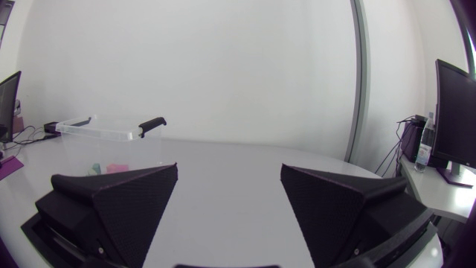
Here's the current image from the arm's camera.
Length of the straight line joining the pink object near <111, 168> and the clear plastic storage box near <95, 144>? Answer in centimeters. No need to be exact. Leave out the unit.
6
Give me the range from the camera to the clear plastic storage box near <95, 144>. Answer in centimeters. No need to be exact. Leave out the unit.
25
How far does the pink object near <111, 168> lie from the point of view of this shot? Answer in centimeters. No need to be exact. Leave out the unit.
27
